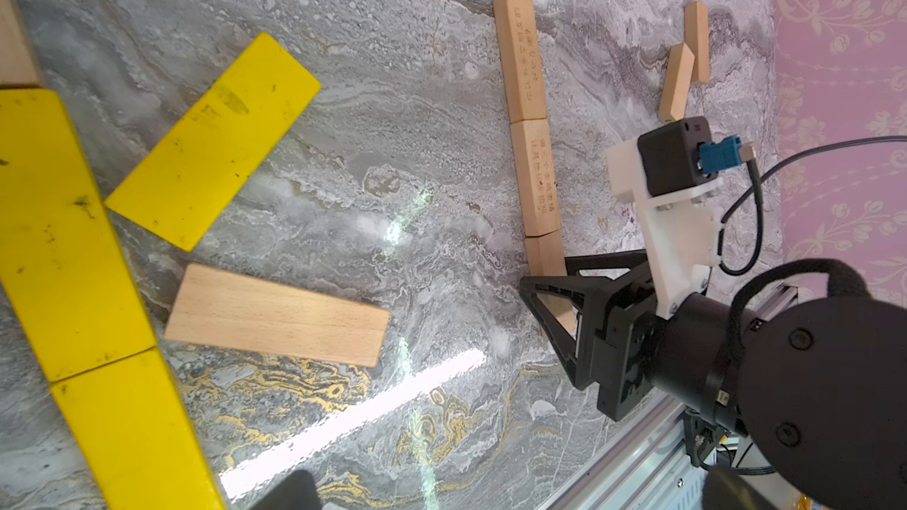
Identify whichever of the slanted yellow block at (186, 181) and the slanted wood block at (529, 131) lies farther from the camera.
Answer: The slanted wood block sits farther back.
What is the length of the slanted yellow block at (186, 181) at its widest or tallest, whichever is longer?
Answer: Around 3in long.
